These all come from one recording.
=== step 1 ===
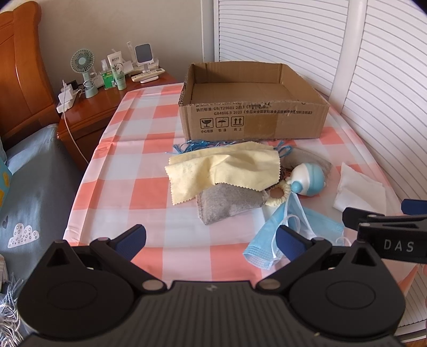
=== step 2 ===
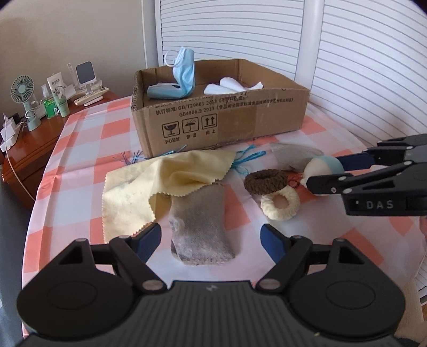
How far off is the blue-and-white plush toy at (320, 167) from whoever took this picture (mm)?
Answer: 182
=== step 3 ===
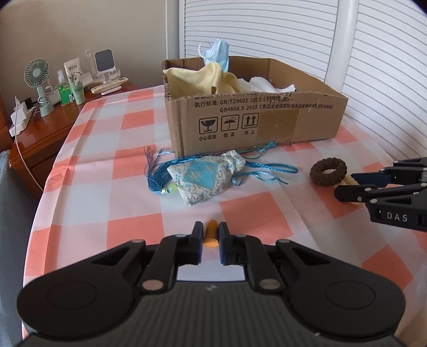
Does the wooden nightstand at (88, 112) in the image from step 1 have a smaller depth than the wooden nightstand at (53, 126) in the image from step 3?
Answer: No.
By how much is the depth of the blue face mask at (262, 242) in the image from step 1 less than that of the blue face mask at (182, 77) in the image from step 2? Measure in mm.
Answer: 138
